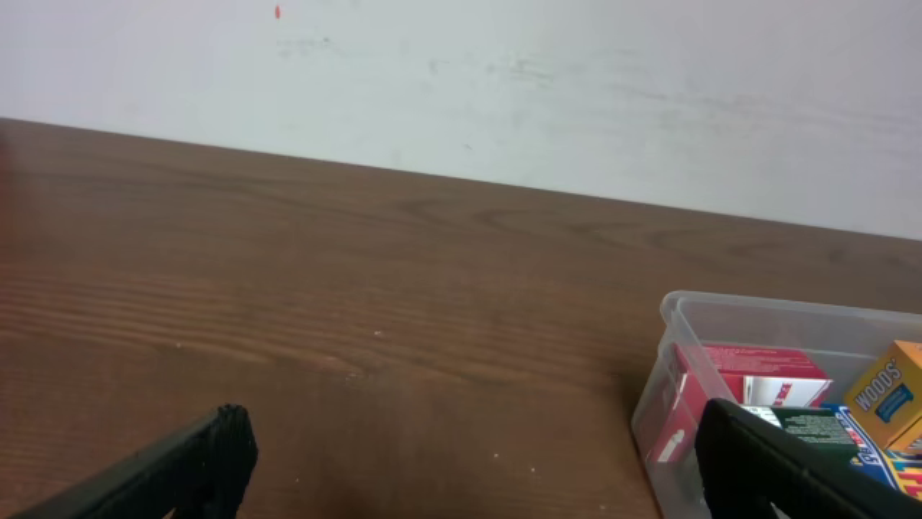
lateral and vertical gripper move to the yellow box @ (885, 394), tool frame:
right: 25.8 centimetres, down: 12.6 centimetres
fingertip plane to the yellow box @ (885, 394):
14.9 centimetres
